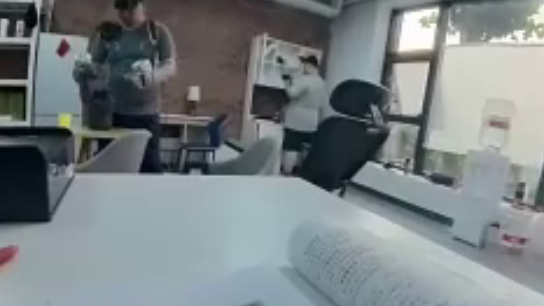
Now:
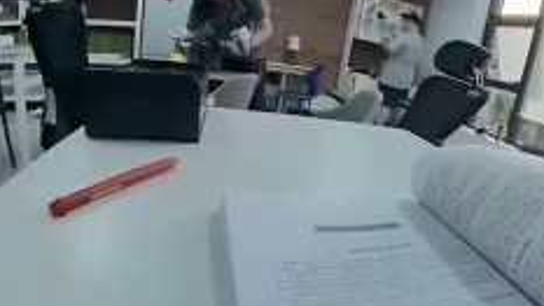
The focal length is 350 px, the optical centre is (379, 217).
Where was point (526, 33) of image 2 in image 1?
[423, 68]
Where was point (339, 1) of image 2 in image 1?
[238, 48]
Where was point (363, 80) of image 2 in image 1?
[266, 126]
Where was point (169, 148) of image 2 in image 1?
[18, 232]
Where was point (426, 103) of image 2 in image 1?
[327, 145]
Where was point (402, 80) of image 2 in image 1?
[306, 123]
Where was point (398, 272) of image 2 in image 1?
out of view
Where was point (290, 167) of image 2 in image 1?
[151, 241]
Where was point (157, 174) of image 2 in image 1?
out of view
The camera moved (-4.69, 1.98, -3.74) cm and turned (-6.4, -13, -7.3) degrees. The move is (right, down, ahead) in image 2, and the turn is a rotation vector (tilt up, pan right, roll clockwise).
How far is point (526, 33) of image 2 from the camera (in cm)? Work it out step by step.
Match in image 1: (423, 68)
Lens distortion: too large to triangulate
Estimated depth ≈ 368.1 cm
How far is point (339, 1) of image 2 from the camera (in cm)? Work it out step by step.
Match in image 1: (238, 48)
Lens distortion: too large to triangulate
Estimated depth ≈ 407.9 cm
